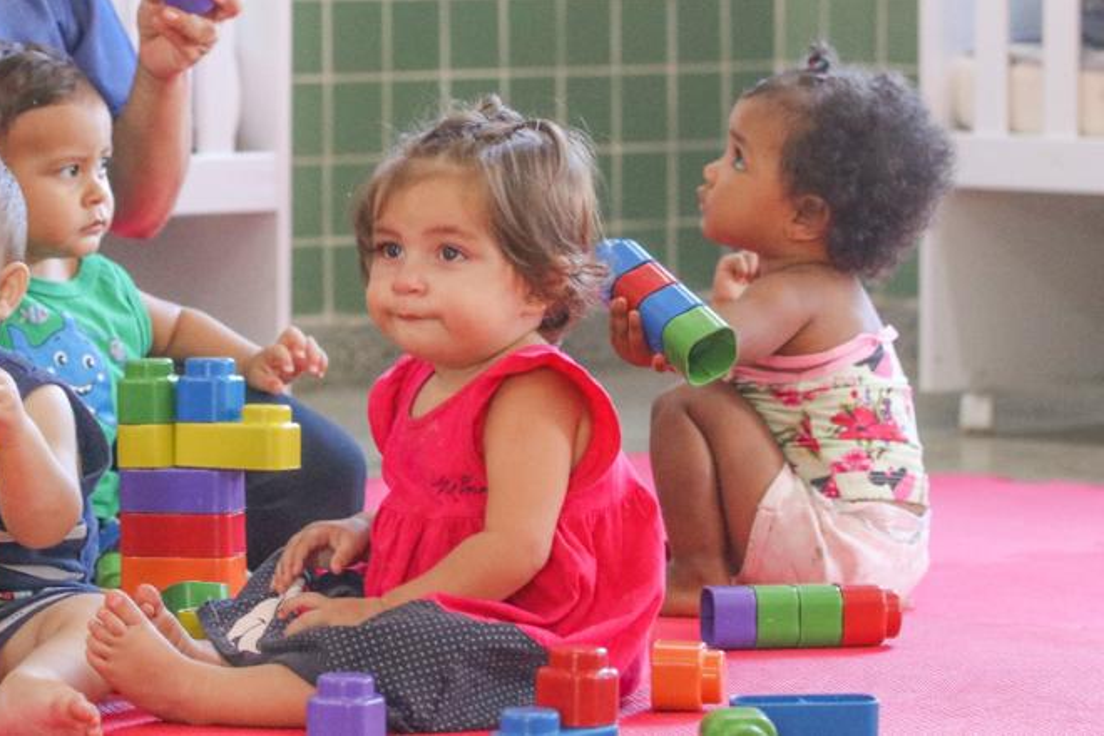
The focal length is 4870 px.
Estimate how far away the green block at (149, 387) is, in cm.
347.1
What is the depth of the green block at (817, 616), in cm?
359.9
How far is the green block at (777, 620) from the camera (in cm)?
358.5
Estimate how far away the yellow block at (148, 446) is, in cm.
347.8
